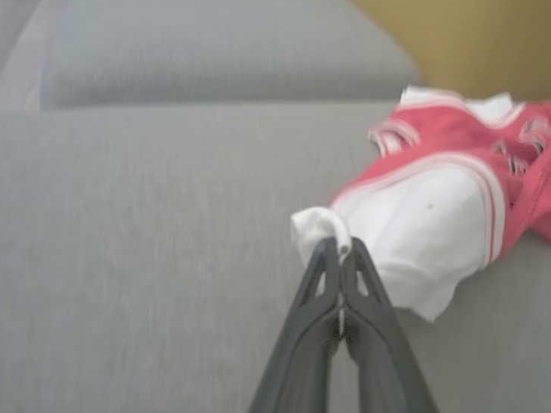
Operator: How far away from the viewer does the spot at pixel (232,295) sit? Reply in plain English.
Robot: Looking through the camera, the spot at pixel (232,295) is about 19.7 cm away.
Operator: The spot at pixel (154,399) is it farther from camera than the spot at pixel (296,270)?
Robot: No
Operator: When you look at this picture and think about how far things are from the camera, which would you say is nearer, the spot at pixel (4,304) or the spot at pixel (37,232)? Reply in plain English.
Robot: Of the two, the spot at pixel (4,304) and the spot at pixel (37,232), the one nearest the camera is the spot at pixel (4,304).
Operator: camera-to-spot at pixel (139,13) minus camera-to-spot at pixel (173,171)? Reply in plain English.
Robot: Relative to the camera, the spot at pixel (139,13) is deeper than the spot at pixel (173,171) by 28.0 cm.
